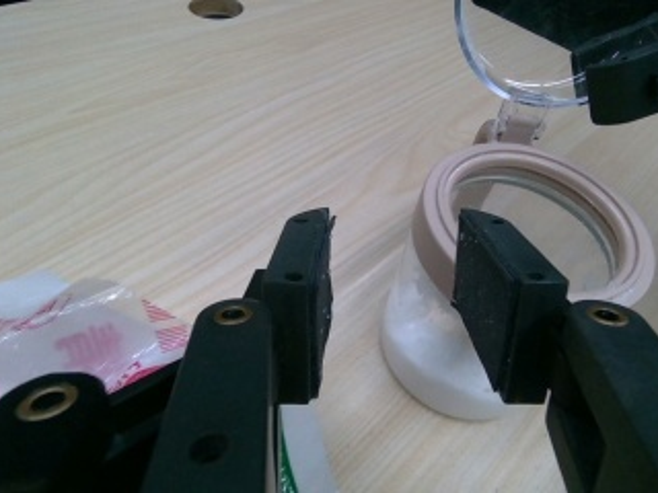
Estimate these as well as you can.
Query: Between pixel (463,163) and pixel (62,237), which is nearer the lens?
Result: Pixel (463,163), it seems.
Query: Between pixel (601,383) and pixel (91,72), which is nearer the lens?
Result: Pixel (601,383), it seems.
Query: Between pixel (439,224) and pixel (144,442), which is nearer the lens?
Result: Pixel (144,442), it seems.
Query: What's the depth to pixel (410,148) in m?
Result: 0.311 metres, roughly.
